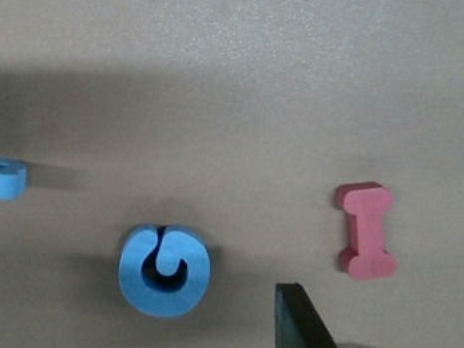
If I want the fingers aimed exactly at the small dark red letter located at 365,230, how do I shift them without going forward (mm)? Answer in a sentence.
The lateral and vertical move bringing the gripper in line with the small dark red letter located at 365,230 is 82 millimetres to the right and 15 millimetres up.
What distance along the pointing axis separates the jaws from the small dark red letter located at 365,230 (mm)? Answer in a sentence.
The remaining forward travel before the fingers are even with the small dark red letter located at 365,230 is 14 millimetres.
